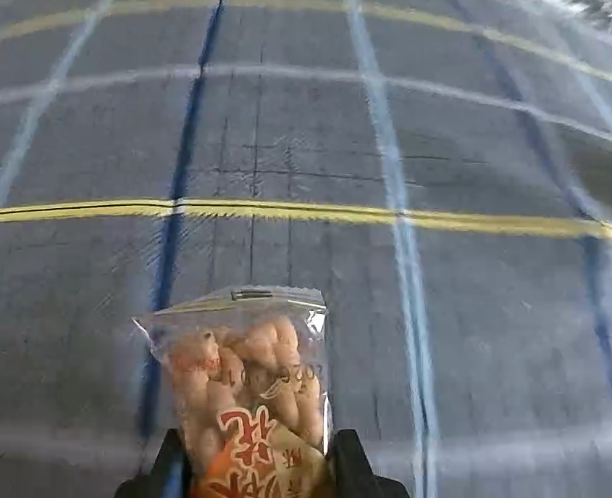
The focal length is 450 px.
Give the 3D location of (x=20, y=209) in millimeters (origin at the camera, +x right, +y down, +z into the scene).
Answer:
(-140, -26, 190)

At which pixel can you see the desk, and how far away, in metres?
[266,142], 0.222 metres

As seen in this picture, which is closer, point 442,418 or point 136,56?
point 442,418

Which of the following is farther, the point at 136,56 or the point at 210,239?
the point at 136,56

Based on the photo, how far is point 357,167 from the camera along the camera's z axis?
21.8 cm

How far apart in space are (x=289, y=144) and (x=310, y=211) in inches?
1.72

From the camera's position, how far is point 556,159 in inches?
9.73

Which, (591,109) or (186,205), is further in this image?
(591,109)

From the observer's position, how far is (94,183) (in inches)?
7.91

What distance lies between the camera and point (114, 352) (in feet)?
0.511

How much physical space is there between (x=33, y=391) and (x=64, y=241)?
0.070m

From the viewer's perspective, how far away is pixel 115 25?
0.950ft

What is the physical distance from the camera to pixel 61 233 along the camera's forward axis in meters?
0.184

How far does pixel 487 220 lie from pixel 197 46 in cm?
20.8

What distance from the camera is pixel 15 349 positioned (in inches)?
5.97

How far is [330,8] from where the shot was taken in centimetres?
31.7

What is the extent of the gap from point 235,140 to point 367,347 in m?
0.122

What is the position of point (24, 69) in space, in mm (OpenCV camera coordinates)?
(-195, -140, 259)
